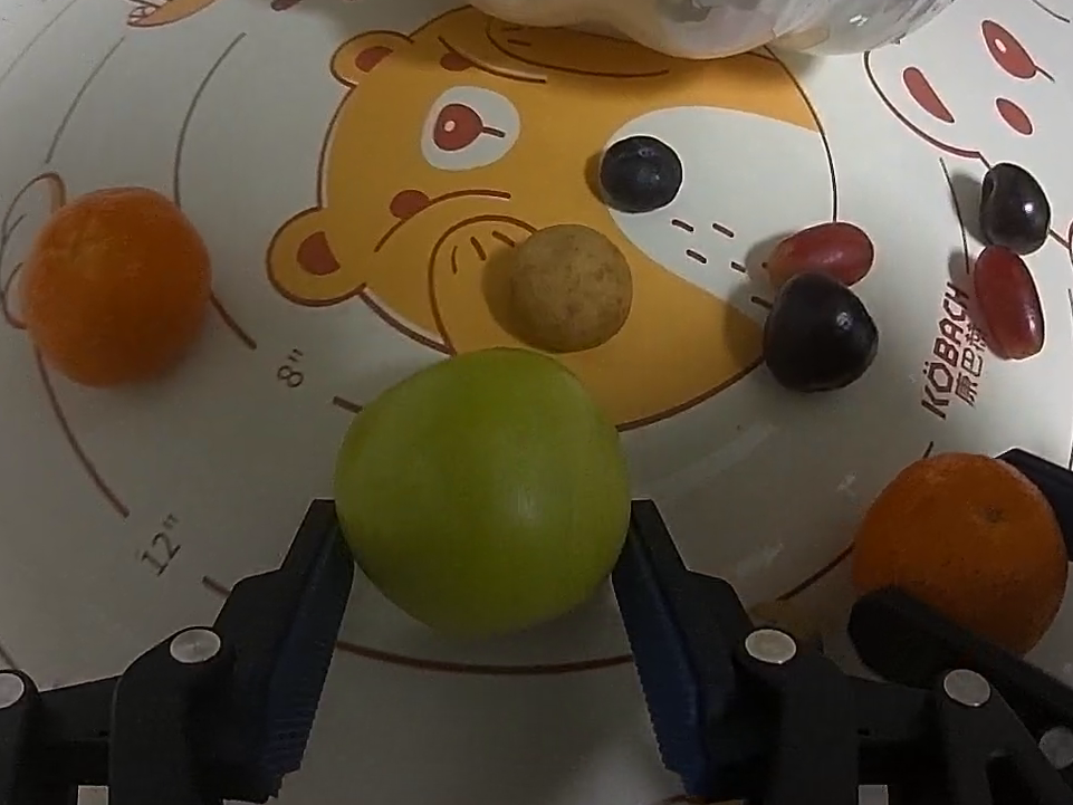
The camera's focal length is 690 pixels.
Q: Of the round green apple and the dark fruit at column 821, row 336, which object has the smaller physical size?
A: the dark fruit
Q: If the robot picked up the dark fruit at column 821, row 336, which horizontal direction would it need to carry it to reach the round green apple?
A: left
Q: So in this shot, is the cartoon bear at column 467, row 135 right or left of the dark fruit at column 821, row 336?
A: left
